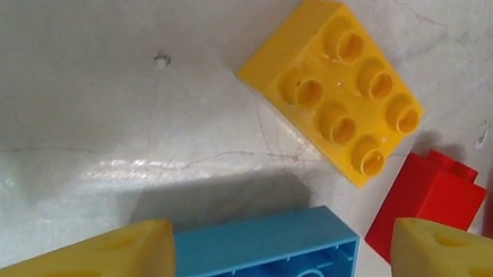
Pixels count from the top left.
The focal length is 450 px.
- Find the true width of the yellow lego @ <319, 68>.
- 0.031 m.
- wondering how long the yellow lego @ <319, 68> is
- 0.050 m.
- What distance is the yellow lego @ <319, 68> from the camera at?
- 0.116 m.
